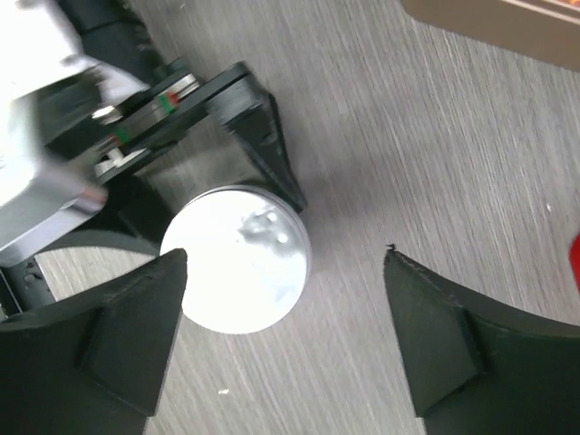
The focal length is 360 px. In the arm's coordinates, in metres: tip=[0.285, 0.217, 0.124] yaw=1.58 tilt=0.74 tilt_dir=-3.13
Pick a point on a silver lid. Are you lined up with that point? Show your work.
Silver lid: pixel (245, 240)
Spot straight below the gripper: (286, 240)
Error right in the picture ≈ -0.022 m
Error up in the picture ≈ 0.000 m
Picture right, in the arm's axes = (cos(yaw), sin(yaw)) = (cos(1.58), sin(1.58)) = (-0.009, 1.000)
Picture up, in the arm's axes = (-sin(yaw), cos(yaw)) = (-1.000, -0.009)
Move = error right · picture right + error up · picture up = -0.022 · (-0.009, 1.000) + 0.000 · (-1.000, -0.009) = (0.000, -0.022) m
Target = tip + move = (0.285, 0.217) + (0.000, -0.022) = (0.285, 0.195) m
Distance to move = √(0.000² + (-0.022)²) = 0.022 m
Lined up (within 0.02 m)? 0.022 ≥ 0.02, so no
